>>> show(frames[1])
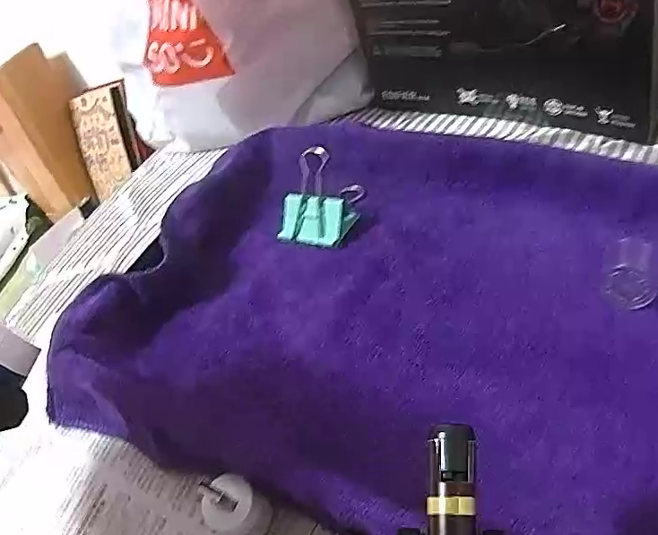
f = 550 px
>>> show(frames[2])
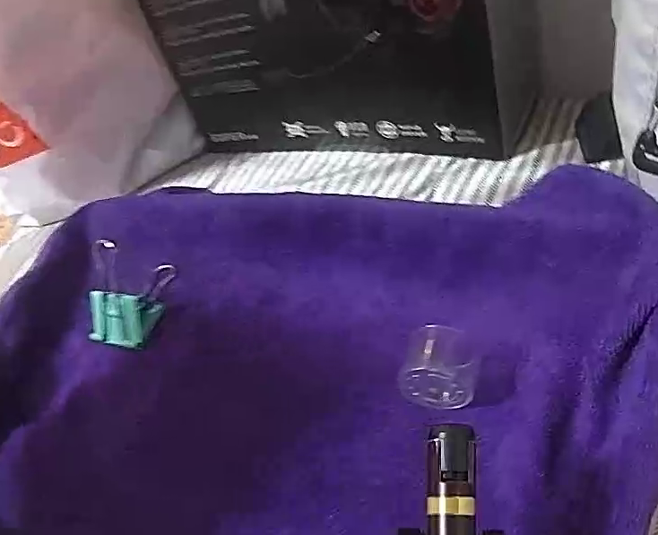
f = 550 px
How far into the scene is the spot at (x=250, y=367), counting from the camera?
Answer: From the lens, the spot at (x=250, y=367) is about 0.232 meters away.
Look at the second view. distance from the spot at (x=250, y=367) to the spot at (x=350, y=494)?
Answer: A string stretched from the spot at (x=250, y=367) to the spot at (x=350, y=494) would measure 0.077 meters.
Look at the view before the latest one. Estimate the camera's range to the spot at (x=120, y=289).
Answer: Looking through the camera, the spot at (x=120, y=289) is about 0.304 meters away.
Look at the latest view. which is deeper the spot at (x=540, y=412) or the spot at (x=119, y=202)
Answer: Of the spot at (x=540, y=412) and the spot at (x=119, y=202), the one with the larger depth is the spot at (x=119, y=202).
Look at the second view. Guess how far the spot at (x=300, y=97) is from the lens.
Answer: Judging by eye, the spot at (x=300, y=97) is 0.318 meters from the camera.
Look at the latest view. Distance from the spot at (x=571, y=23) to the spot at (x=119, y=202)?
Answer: The real-world distance between the spot at (x=119, y=202) and the spot at (x=571, y=23) is approximately 0.287 meters.
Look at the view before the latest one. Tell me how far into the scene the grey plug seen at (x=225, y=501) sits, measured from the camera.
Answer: The depth at the grey plug seen at (x=225, y=501) is 0.190 meters.
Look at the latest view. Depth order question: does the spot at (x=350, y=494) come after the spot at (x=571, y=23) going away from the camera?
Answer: No
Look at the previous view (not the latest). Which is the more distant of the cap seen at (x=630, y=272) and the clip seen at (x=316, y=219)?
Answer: Between the cap seen at (x=630, y=272) and the clip seen at (x=316, y=219), the object deeper in the scene is the clip.
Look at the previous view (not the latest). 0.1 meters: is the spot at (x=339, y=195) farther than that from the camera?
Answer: Yes
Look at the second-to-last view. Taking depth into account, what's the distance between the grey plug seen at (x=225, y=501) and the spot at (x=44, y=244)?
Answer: Measured point to point, the grey plug seen at (x=225, y=501) and the spot at (x=44, y=244) are 0.689 meters apart.
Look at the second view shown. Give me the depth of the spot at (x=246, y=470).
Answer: The spot at (x=246, y=470) has a depth from the camera of 0.198 meters.
